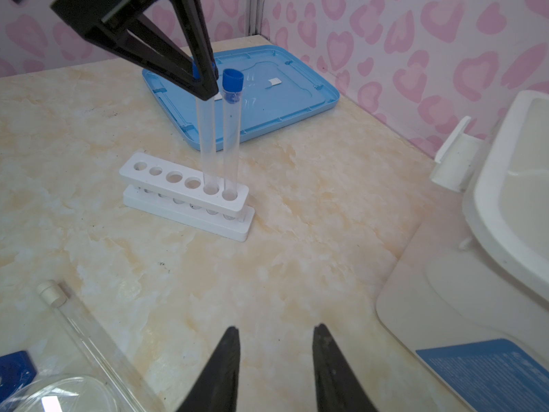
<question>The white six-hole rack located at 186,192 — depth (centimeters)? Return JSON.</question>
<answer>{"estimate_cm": 24.8}</answer>
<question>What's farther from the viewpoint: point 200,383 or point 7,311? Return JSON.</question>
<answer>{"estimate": "point 7,311"}</answer>
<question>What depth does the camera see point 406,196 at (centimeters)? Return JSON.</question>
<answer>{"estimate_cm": 36.7}</answer>
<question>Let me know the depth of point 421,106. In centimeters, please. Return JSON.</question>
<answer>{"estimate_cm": 44.5}</answer>
